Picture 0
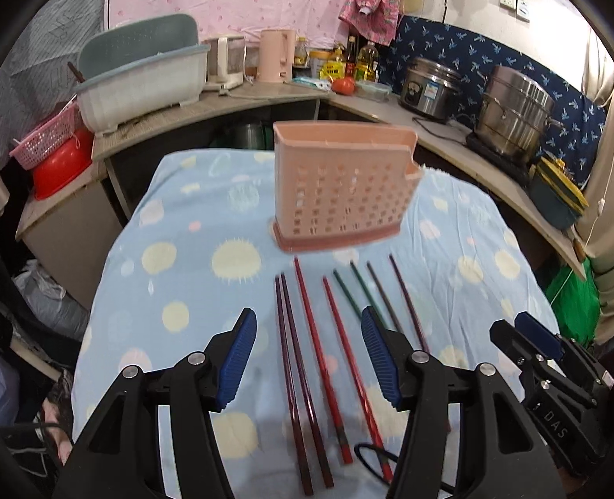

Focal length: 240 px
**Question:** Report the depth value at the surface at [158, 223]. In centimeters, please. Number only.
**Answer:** 31.1

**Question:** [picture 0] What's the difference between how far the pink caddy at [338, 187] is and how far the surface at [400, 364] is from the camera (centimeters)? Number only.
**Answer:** 16.8

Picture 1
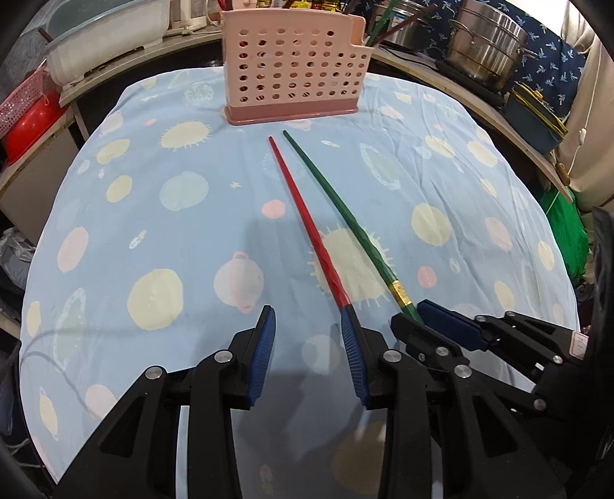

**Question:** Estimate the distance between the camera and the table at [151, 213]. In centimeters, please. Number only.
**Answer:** 17.6

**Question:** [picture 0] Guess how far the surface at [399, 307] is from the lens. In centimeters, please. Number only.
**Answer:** 26.3

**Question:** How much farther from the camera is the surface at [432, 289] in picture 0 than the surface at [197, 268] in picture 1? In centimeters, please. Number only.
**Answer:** 12.6

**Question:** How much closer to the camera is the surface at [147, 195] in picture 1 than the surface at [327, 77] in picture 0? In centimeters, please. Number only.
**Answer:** 69.3

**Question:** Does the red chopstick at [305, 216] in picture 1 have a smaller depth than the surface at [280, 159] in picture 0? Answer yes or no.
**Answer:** Yes

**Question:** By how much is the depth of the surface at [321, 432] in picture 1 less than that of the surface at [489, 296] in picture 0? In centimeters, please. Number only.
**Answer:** 16.6

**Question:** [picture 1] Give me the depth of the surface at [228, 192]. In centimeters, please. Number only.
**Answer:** 19.7

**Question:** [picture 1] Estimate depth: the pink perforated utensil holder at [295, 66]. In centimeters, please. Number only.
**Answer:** 21.4

